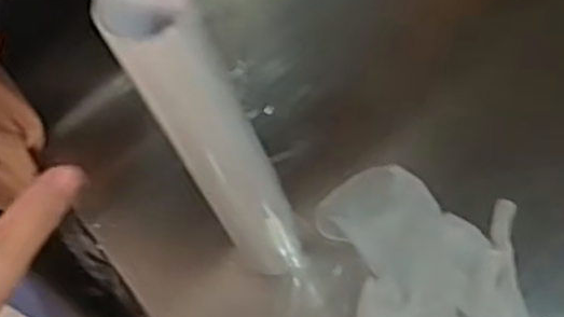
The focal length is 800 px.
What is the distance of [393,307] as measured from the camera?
1.944 ft

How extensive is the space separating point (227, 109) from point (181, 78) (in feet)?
0.206

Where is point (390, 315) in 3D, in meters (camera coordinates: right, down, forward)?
(0.082, 0.117, 0.588)

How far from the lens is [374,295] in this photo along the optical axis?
598mm

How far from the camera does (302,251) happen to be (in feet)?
2.160

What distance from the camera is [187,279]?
101.0cm

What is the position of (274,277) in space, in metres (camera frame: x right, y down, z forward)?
(-0.005, 0.096, 0.647)

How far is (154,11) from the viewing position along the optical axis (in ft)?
1.273

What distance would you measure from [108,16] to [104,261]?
1.127 feet

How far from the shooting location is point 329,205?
2.172 ft

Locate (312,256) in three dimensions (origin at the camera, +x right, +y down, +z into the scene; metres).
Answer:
(0.025, 0.080, 0.656)

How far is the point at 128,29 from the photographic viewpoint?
39.0cm

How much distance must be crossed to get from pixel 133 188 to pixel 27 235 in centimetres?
64.2

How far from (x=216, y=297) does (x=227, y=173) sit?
1.635 feet

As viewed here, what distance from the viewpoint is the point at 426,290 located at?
597 mm

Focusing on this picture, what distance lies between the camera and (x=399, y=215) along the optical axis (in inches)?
25.08

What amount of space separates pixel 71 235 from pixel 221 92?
0.309 m

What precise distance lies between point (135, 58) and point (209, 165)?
0.391 feet
